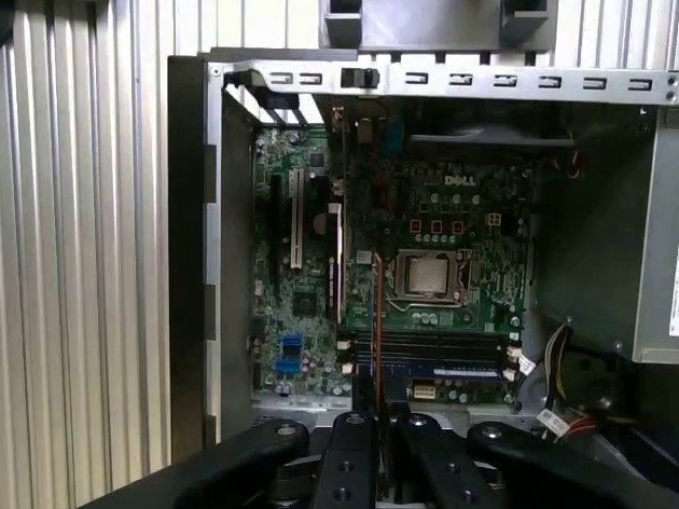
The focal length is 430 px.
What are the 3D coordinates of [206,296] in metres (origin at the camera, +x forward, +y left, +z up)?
(0.236, 0.074, -0.023)

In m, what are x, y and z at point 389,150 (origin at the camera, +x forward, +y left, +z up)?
(0.346, -0.041, 0.084)

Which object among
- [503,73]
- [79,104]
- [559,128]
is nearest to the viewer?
[503,73]

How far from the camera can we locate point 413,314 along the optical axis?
38.5cm

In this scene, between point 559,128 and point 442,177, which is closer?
point 559,128

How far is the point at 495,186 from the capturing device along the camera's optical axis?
370 millimetres

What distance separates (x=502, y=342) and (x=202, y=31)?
1.268 ft

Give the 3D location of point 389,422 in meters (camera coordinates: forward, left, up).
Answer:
(0.123, -0.015, -0.049)

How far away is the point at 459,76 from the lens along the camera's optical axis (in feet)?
0.700

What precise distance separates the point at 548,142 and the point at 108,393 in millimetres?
440

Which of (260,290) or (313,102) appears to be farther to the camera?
(260,290)

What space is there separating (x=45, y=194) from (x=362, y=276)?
31.0cm

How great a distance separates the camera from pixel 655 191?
227mm

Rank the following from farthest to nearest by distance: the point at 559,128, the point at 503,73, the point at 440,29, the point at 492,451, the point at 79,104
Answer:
the point at 79,104
the point at 440,29
the point at 559,128
the point at 503,73
the point at 492,451

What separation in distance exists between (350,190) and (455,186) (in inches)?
3.61

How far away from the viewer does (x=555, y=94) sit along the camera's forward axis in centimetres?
21.1

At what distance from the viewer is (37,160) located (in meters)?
0.403

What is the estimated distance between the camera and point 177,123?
0.224m

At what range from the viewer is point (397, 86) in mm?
216

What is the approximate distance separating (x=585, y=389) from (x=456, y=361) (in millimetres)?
130

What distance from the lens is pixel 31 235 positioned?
407 millimetres

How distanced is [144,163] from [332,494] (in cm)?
38.5

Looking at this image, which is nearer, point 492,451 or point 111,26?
point 492,451
